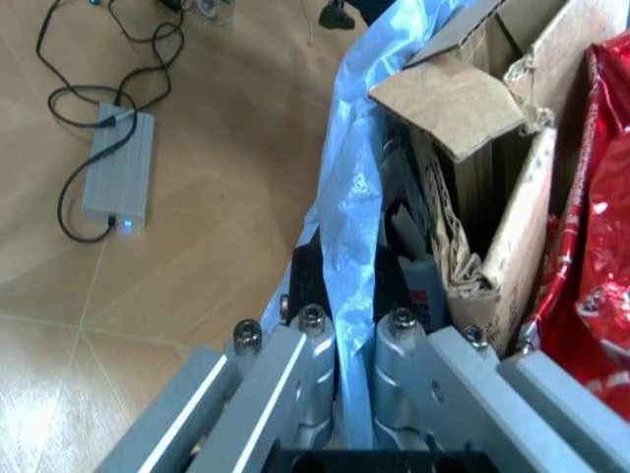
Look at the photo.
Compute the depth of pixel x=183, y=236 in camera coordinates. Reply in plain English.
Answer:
That's 0.837 m.
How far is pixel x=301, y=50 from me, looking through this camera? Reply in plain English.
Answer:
Looks like 1.323 m.
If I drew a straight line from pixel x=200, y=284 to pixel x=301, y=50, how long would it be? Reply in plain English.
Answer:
Roughly 0.880 m.
